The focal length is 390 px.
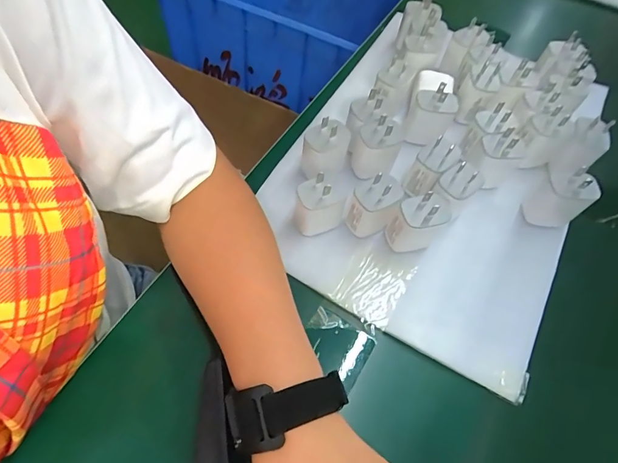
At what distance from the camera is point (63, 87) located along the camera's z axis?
0.200 meters

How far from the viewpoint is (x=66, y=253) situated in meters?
0.202

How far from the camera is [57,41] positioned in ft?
0.630

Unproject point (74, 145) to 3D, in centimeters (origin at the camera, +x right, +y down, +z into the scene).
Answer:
(-13.8, -5.0, 22.4)

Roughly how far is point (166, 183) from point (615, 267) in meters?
0.496

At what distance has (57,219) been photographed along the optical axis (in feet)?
0.652

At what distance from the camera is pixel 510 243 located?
0.396 metres

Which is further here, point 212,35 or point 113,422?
point 212,35

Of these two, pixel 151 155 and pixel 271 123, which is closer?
pixel 151 155

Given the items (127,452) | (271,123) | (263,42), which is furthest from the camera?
(271,123)

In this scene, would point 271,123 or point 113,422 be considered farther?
point 271,123

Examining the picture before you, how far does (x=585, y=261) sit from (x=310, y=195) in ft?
1.206

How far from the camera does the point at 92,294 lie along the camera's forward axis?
0.237 m

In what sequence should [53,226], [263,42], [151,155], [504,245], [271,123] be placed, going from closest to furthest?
[53,226]
[151,155]
[504,245]
[263,42]
[271,123]

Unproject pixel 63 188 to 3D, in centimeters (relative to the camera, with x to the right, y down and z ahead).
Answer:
(-12.9, -2.3, 20.0)

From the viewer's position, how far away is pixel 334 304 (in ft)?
1.076

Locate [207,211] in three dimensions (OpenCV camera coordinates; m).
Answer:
(-0.074, -0.014, 0.279)

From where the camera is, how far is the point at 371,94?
0.363 meters

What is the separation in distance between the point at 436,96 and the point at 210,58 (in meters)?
0.593

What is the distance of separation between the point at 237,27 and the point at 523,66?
0.505 metres

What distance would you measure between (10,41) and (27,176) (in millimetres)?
62

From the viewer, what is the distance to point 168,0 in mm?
733
